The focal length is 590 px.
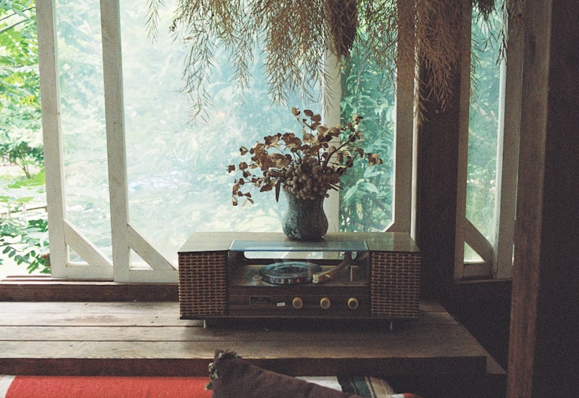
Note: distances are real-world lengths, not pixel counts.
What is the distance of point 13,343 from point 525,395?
4.83 ft

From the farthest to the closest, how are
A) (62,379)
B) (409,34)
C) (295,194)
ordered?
(295,194) → (62,379) → (409,34)

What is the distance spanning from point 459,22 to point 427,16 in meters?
0.11

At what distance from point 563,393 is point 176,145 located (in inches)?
60.0

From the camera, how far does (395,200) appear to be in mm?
2231

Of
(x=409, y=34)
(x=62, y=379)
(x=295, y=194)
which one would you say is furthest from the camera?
(x=295, y=194)

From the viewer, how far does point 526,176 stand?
3.99ft

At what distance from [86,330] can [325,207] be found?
964mm

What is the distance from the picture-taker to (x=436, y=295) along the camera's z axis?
2.23 meters

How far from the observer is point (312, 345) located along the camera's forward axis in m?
1.80

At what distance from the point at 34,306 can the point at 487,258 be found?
1.74 metres

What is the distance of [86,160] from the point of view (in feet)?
7.34

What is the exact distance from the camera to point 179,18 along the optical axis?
125 centimetres

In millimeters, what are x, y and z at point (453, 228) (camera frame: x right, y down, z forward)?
(600, 107, 2197)

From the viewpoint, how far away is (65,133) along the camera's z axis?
222 cm

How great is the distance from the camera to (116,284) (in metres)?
2.25

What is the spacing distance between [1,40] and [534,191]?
2926mm

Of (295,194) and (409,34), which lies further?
(295,194)

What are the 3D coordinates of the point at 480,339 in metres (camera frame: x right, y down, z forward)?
(0.72, 0.53, 2.27)

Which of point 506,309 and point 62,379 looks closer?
point 62,379

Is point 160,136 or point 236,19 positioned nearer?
point 236,19

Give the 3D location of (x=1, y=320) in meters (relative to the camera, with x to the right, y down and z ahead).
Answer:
(-1.02, 0.43, 2.02)

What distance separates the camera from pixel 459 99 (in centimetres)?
213
